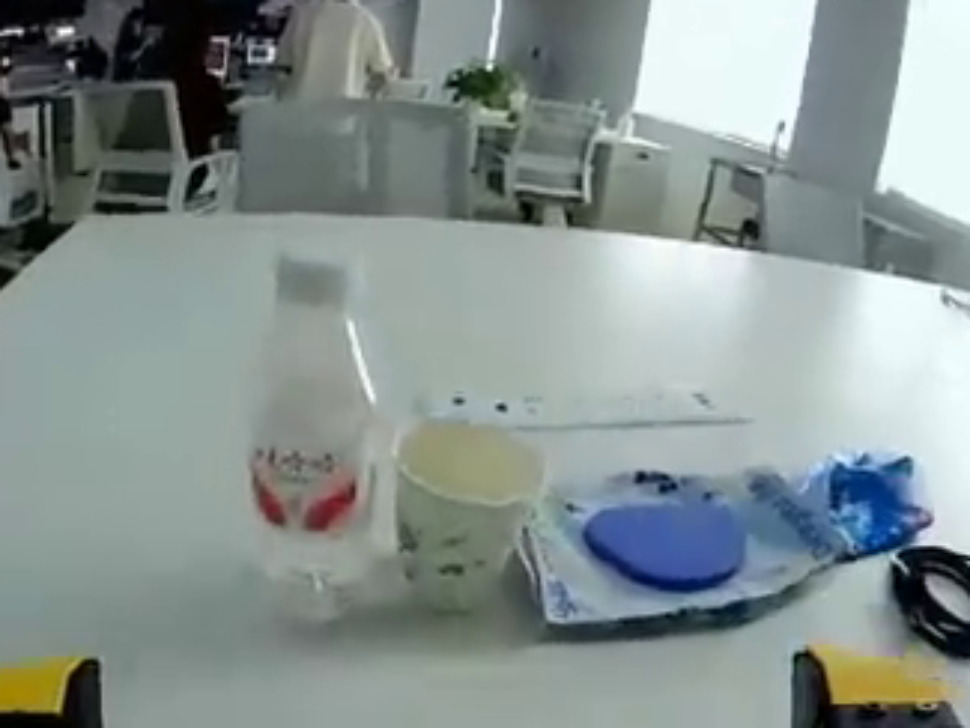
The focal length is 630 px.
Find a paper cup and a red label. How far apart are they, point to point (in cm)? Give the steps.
Paper cup: pixel (464, 508), depth ≈ 26.6 cm
Red label: pixel (329, 496), depth ≈ 25.6 cm
Difference across the image ≈ 5.6 cm
Depth difference = 26.6 - 25.6 = 1.0 cm
Total distance = √(difference across the image² + depth difference²) = √(5.6² + 1.0²) = 5.7 cm
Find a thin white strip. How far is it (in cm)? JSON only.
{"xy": [583, 410], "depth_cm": 50.0}
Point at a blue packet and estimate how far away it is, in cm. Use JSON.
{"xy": [861, 496], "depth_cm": 40.4}
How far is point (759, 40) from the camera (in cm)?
291.8
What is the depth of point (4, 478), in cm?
33.5
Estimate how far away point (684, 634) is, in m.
0.302
